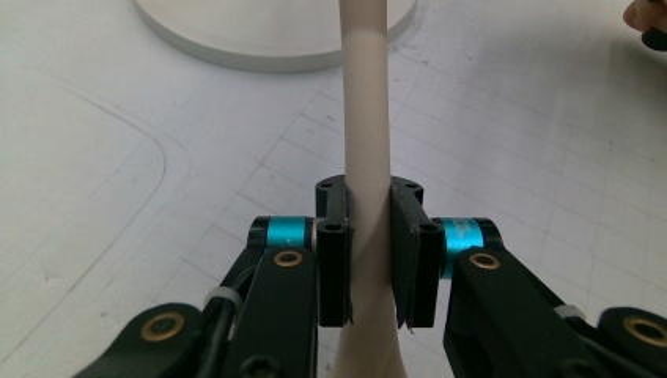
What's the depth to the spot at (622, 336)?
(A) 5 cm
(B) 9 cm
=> (A)
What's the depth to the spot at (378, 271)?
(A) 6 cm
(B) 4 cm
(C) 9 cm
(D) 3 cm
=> (C)
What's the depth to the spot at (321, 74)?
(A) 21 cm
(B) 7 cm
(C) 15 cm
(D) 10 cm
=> (A)
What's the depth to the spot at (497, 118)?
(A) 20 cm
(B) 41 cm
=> (A)
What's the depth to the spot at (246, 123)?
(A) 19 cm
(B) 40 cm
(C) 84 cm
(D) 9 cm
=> (A)
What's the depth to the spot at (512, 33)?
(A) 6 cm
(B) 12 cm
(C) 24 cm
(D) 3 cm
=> (C)
